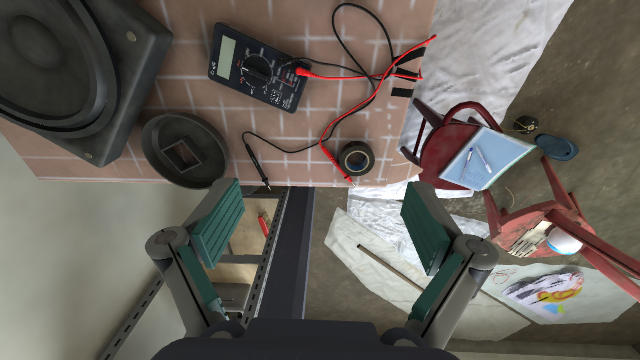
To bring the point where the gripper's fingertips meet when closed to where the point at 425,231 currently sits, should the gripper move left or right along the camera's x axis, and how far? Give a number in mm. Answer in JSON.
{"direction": "right", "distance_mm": 48}

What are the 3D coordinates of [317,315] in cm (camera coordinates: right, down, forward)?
(-2.3, 125.5, 210.5)

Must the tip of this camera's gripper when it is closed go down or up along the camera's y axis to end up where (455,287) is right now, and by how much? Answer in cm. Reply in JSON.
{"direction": "down", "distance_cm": 2.6}

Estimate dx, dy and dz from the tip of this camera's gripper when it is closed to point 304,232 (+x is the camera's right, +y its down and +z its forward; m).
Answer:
(-0.044, 0.136, 0.492)

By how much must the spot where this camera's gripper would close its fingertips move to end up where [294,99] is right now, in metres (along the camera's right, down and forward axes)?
(-0.037, -0.122, 0.180)

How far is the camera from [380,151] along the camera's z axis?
0.381 meters

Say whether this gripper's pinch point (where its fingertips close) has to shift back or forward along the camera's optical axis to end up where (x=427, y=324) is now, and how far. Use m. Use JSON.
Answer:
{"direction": "back", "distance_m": 0.067}

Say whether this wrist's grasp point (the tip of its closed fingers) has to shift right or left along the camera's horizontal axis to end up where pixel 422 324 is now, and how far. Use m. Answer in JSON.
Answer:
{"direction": "right", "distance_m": 0.030}

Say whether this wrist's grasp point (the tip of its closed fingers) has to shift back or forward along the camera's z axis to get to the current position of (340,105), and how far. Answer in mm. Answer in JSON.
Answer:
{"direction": "forward", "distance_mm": 207}

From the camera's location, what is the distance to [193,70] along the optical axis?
324mm

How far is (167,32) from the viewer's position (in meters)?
0.287

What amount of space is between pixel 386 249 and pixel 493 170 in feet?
3.007

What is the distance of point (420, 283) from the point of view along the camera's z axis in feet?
5.792

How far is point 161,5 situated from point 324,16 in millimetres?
205

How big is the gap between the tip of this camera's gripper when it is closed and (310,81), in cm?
24.3

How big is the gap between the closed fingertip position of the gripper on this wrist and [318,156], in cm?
25.9

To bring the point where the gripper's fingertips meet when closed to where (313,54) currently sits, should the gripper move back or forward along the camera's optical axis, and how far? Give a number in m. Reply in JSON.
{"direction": "forward", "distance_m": 0.171}

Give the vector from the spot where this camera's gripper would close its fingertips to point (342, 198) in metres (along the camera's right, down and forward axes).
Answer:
(0.134, 0.101, 1.225)

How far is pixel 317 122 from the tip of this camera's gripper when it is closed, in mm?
243

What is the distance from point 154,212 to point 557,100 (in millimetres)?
1754
